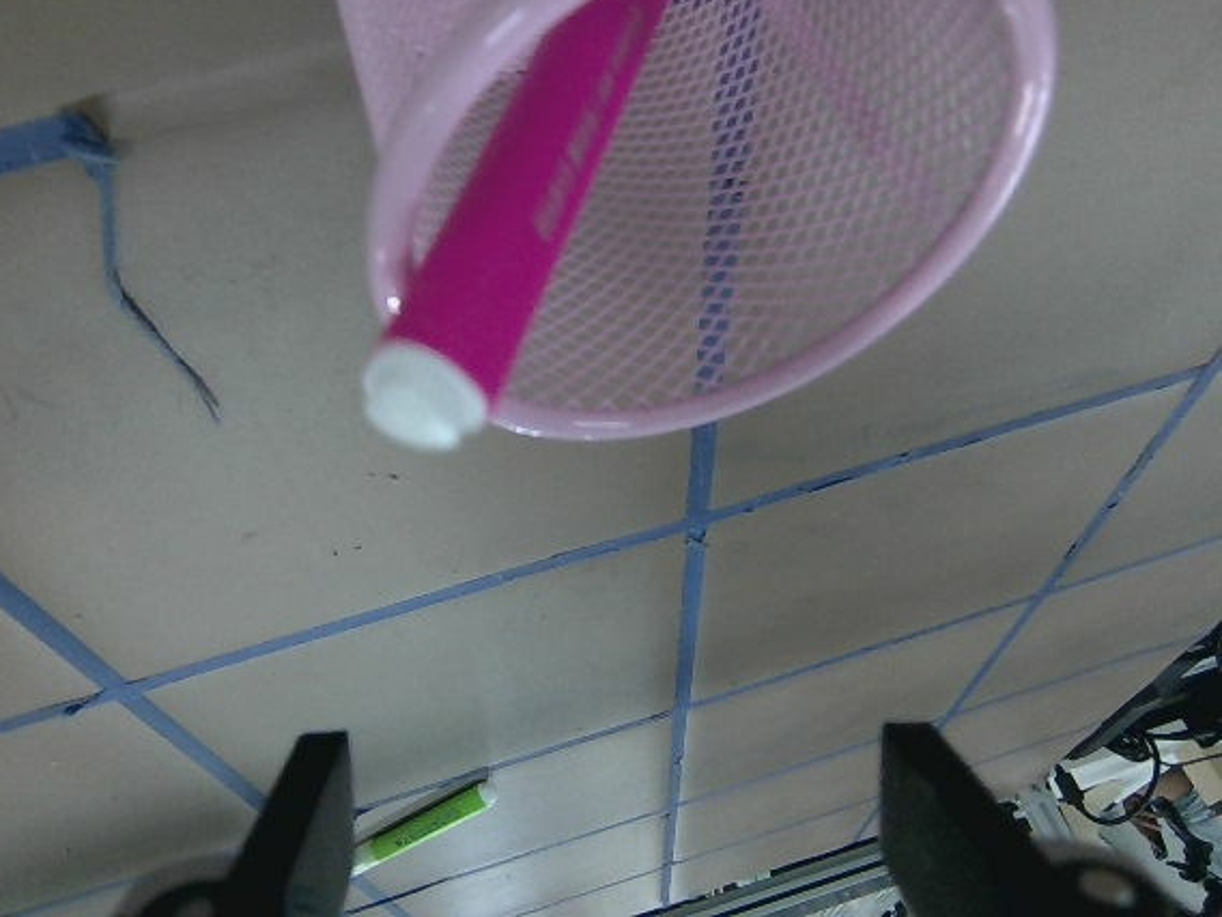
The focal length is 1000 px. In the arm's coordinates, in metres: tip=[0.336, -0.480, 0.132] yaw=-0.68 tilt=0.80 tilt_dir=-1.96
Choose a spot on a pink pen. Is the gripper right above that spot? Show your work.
Pink pen: at (439, 367)
Spot straight below the gripper: (418, 223)
Gap right in the image ≈ -0.015 m, after correcting for the viewing angle (in raw pixels, the point is right of the landing spot)
Gap up in the image ≈ 0.076 m, after correcting for the viewing angle (in raw pixels, the point is below the landing spot)
Image right, in the arm's axes = (cos(yaw), sin(yaw)) = (cos(-0.68), sin(-0.68)) = (0.778, -0.629)
Image up, in the arm's axes = (-sin(yaw), cos(yaw)) = (0.629, 0.778)
Move = gap right · image right + gap up · image up = -0.015 · (0.778, -0.629) + 0.076 · (0.629, 0.778) = (0.036, 0.069) m
Goal = tip + move = (0.336, -0.480) + (0.036, 0.069) = (0.372, -0.411) m
Distance to move = √(0.036² + 0.069²) = 0.078 m
Lined up (within 0.02 m)? 0.078 ≥ 0.02, so no
